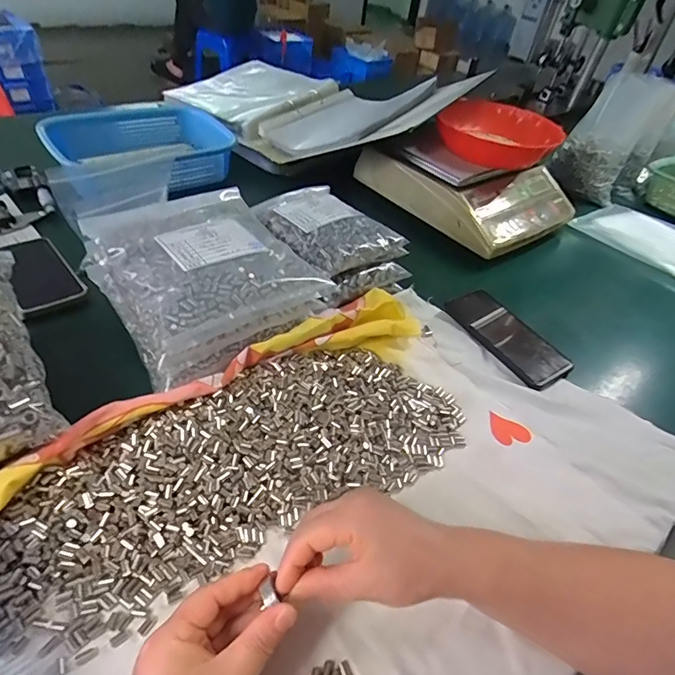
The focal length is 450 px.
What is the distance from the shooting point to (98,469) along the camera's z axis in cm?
37.4

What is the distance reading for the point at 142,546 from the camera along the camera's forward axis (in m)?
0.350

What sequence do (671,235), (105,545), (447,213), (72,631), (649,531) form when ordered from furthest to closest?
(671,235) → (447,213) → (649,531) → (105,545) → (72,631)

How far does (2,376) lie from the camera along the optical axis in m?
0.336

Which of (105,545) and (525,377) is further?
(525,377)

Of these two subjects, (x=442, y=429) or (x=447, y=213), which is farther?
(x=447, y=213)

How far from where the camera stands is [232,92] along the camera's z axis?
991 millimetres

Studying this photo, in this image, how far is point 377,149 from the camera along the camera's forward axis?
797 mm

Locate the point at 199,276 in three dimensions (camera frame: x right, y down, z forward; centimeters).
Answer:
(-13.4, -6.0, 44.1)

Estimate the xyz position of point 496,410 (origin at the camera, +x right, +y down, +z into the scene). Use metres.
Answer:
(0.175, 0.081, 0.498)

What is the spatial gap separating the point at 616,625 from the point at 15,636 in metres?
0.400

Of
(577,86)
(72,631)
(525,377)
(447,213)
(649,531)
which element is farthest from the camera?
(577,86)

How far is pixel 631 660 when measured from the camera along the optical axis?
0.298 metres

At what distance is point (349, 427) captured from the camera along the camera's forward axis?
1.455ft

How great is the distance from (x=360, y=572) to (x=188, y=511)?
16.0 cm

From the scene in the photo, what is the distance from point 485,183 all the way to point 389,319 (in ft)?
1.046

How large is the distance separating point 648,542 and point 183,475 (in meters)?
0.414

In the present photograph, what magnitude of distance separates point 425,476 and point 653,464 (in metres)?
0.245

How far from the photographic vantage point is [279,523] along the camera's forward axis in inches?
14.97

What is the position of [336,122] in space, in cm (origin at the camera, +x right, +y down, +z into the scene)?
(-0.2, -47.7, 100.9)

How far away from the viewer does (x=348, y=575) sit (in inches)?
11.04

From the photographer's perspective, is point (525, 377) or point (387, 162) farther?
point (387, 162)

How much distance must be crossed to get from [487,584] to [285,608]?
12.9 cm
